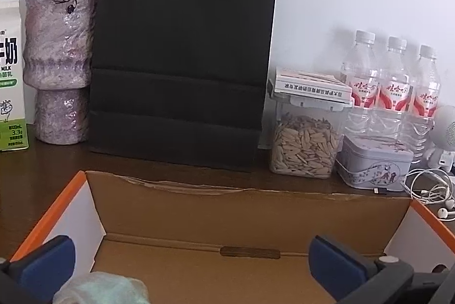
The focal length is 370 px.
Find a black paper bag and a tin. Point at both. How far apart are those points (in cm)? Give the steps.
Black paper bag: pixel (185, 55), depth ~ 49.7 cm
Tin: pixel (375, 161), depth ~ 48.7 cm
Gap across the image ~ 31.1 cm
Depth gap = 49.7 - 48.7 = 1.0 cm
Distance = sqrt(gap across the image**2 + depth gap**2) = sqrt(31.1**2 + 1.0**2) = 31.1 cm
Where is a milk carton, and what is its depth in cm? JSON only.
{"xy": [1, 75], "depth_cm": 47.8}
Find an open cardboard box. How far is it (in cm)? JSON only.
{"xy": [244, 208], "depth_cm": 32.6}
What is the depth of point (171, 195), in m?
0.325
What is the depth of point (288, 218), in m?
0.327
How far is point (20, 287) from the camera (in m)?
0.078
